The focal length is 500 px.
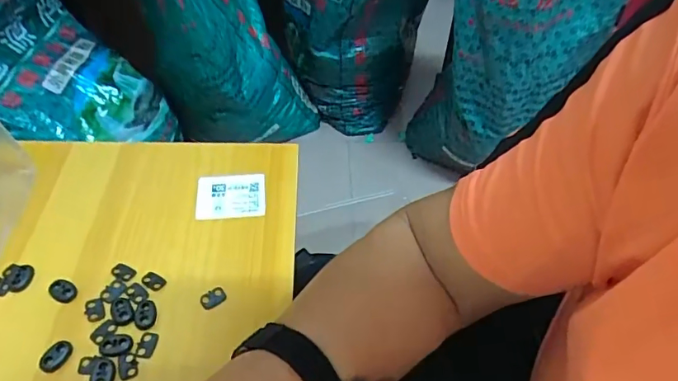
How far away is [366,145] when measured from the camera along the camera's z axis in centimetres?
118.3

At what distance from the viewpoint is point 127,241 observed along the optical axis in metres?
0.421

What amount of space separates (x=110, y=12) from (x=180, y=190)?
88.5cm

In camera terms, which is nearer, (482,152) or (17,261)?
(17,261)

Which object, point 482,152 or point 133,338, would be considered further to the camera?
point 482,152

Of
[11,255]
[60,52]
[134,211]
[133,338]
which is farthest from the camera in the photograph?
[60,52]

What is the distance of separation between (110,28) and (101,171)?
2.972ft

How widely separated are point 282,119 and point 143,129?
30.3 cm

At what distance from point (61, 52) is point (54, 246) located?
0.688 m

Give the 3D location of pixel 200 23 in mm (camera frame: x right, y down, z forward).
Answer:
(-235, -284, 850)

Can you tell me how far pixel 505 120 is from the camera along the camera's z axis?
0.931 metres

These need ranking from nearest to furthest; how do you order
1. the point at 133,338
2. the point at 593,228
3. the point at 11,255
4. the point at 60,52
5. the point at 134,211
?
1. the point at 593,228
2. the point at 133,338
3. the point at 11,255
4. the point at 134,211
5. the point at 60,52

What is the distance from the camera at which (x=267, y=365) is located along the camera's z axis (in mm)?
252

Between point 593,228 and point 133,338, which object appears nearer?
point 593,228

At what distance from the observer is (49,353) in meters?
0.341

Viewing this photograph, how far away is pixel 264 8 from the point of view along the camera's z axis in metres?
1.051

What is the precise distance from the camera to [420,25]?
1.135 metres

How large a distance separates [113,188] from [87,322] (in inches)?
4.93

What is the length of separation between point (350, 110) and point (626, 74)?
102.2 centimetres

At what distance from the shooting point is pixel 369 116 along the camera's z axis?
1.209 meters

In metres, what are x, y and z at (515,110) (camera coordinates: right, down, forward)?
(0.321, -0.147, 0.912)

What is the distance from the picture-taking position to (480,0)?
30.78 inches

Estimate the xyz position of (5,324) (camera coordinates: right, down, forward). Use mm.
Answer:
(-237, 95, 356)
